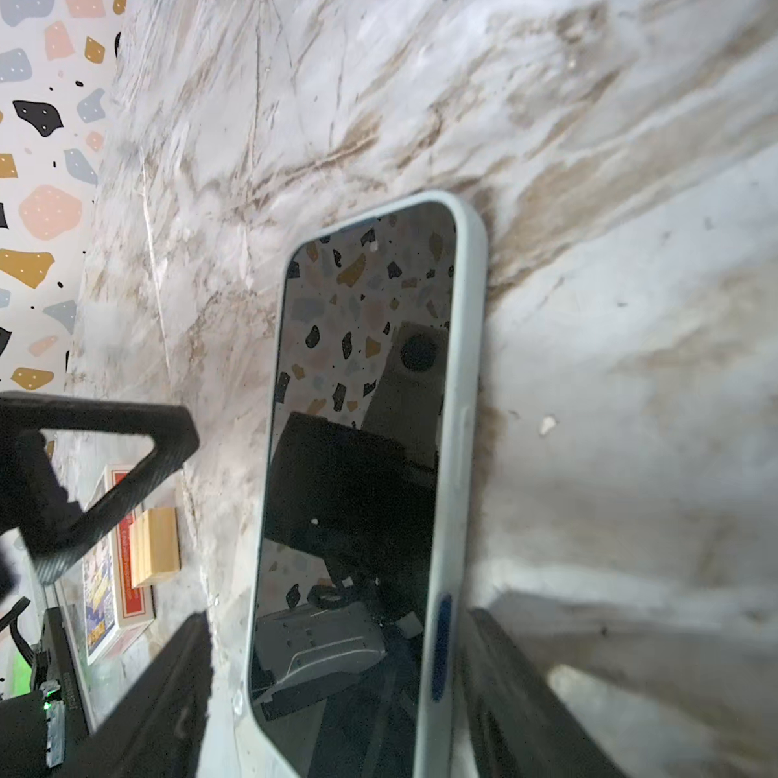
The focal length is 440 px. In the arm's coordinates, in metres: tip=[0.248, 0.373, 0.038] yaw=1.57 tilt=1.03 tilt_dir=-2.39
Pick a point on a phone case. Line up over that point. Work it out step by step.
Phone case: at (453, 506)
Spot straight below the gripper: (385, 622)
Error right in the image ≈ 0.020 m
Error up in the image ≈ 0.026 m
Image right, in the arm's axes = (cos(yaw), sin(yaw)) = (cos(1.57), sin(1.57)) = (0.001, 1.000)
Image up, in the arm's axes = (-sin(yaw), cos(yaw)) = (-1.000, 0.001)
Move = error right × image right + error up × image up = 0.020 × (0.001, 1.000) + 0.026 × (-1.000, 0.001) = (-0.026, 0.020) m
Goal = tip + move = (0.248, 0.373) + (-0.026, 0.020) = (0.222, 0.393) m
Length of the move = √((-0.026)² + 0.020²) = 0.033 m
Already lined up (within 0.02 m)? 0.033 ≥ 0.02, so no
